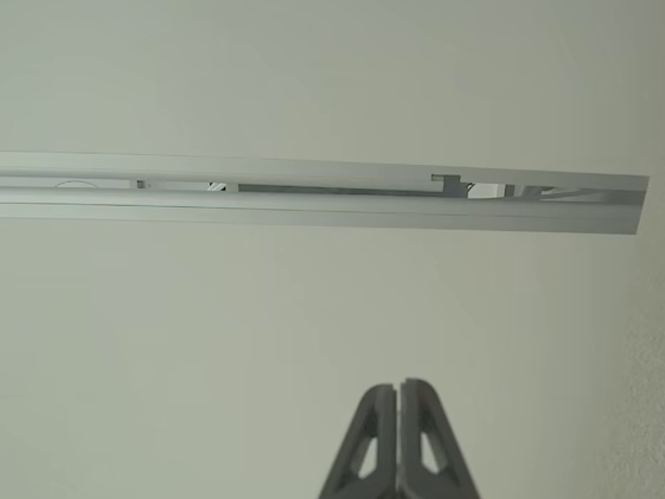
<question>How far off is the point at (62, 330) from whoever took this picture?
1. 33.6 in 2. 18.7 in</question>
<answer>1</answer>
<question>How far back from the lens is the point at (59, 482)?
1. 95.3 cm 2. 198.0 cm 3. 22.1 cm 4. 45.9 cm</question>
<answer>1</answer>
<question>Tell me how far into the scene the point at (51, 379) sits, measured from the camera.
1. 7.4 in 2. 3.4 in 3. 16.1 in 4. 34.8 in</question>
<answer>4</answer>
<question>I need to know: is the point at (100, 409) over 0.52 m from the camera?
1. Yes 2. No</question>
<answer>1</answer>
